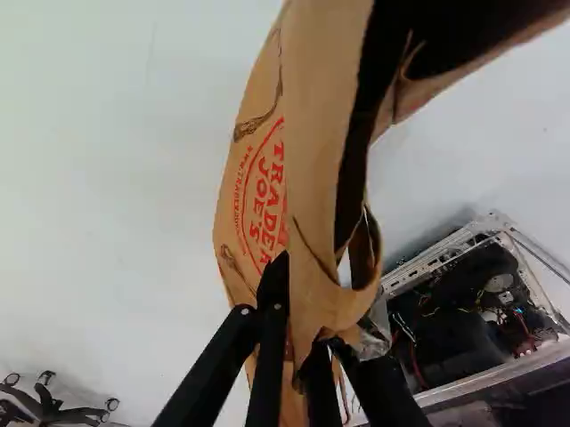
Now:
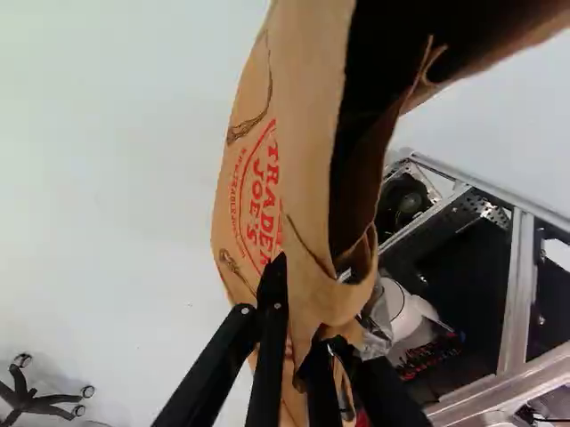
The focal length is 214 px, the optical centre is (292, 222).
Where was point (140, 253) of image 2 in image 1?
[165, 296]
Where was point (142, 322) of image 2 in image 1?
[166, 354]
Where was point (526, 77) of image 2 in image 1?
out of view
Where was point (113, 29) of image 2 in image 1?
[127, 58]
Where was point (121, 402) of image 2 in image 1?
[145, 414]
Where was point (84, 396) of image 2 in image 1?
[109, 409]
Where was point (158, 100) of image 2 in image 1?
[186, 146]
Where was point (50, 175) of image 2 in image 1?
[62, 221]
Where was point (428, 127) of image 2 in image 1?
[521, 180]
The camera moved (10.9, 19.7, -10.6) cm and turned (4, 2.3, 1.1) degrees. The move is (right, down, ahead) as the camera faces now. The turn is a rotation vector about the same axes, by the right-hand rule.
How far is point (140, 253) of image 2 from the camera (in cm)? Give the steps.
Same point in image 1: (165, 296)
Lens distortion: small
Without the rotation = (165, 296) rotated by (-4, -2.3, -1.1) degrees = (151, 318)
Parallax in y = 318 - 253 = 65 px
Pixels from centre = 318 - 222 = 96 px
Depth = (focal length × move down - pixels from centre × move ahead) / parallax = (214 × 19.7 - 96 × (-10.6)) / 65 = (4215.8 - (-1017.6)) / 65 = 5233.4 / 65 = 80.5 cm
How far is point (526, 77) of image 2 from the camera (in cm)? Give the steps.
Same point in image 1: out of view, so can't triangulate
Estimated depth ≈ 53.2 cm
